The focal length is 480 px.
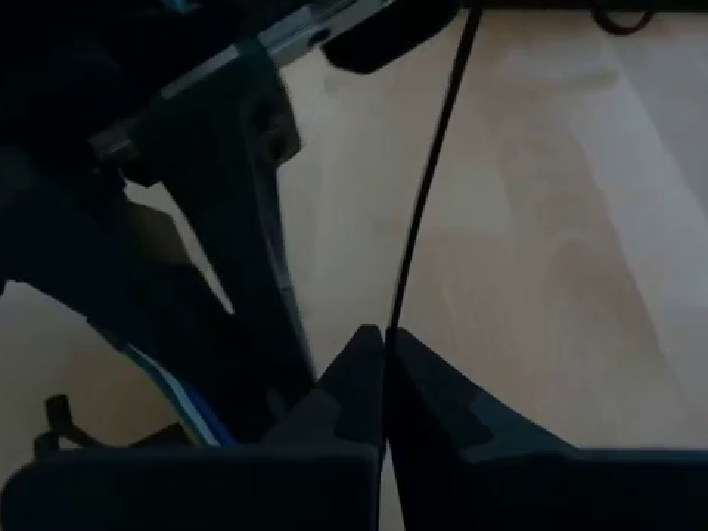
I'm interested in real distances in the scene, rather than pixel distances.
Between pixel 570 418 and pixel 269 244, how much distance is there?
124 millimetres

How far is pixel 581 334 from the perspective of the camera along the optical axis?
18.0 cm

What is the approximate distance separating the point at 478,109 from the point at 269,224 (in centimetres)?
19.6

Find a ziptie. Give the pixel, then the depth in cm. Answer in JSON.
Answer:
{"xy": [427, 176], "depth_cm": 22.4}

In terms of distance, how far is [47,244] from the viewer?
0.083 metres

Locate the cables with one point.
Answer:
(189, 401)

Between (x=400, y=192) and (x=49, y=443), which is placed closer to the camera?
(x=49, y=443)

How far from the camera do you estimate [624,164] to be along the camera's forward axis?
0.235 meters

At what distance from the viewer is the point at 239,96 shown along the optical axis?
0.085m

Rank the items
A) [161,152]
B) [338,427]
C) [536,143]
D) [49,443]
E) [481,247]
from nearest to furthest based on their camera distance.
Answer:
[338,427]
[161,152]
[49,443]
[481,247]
[536,143]

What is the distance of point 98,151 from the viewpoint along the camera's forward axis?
89 millimetres

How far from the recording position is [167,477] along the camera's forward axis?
0.109 ft

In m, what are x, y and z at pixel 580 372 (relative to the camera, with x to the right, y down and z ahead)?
(0.080, 0.038, 0.171)

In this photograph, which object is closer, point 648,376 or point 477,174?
point 648,376

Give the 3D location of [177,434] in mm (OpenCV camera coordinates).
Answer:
(-57, 54, 150)

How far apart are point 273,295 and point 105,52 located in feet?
0.174

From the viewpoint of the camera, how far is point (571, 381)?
169mm

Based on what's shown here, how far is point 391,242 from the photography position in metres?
0.202

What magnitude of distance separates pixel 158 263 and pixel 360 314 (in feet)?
0.328
